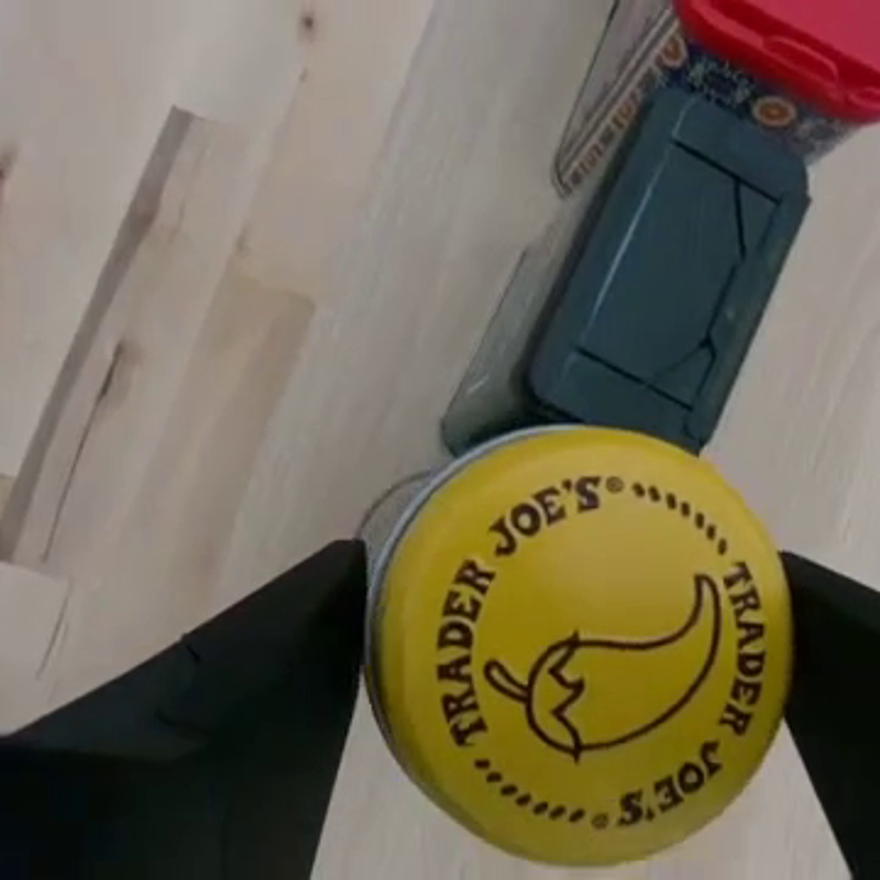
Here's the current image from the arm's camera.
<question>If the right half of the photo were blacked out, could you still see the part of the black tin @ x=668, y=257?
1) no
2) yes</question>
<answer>1</answer>
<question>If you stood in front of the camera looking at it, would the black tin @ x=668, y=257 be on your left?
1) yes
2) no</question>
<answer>1</answer>
